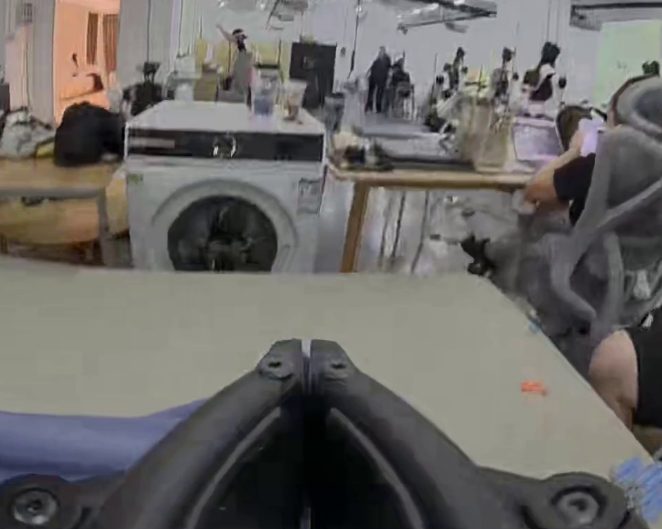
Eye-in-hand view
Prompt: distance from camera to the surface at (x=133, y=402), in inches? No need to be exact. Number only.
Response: 21

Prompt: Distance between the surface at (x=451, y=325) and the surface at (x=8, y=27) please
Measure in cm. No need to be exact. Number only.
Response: 619

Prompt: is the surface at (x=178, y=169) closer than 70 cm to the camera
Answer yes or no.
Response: no

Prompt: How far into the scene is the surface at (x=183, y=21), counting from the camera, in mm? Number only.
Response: 5099

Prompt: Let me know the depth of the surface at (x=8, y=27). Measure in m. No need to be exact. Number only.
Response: 3.41

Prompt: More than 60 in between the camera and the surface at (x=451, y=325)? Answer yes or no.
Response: no

